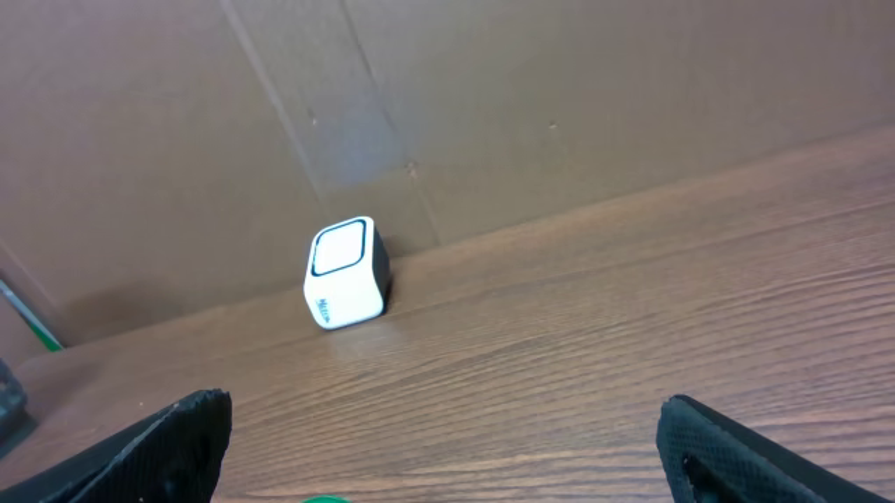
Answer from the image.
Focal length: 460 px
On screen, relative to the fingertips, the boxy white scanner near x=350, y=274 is higher.
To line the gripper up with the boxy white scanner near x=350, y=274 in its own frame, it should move 0.110 m to the left and 0.172 m down.
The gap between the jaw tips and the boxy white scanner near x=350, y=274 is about 0.441 m.
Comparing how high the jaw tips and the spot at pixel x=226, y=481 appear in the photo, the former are higher.
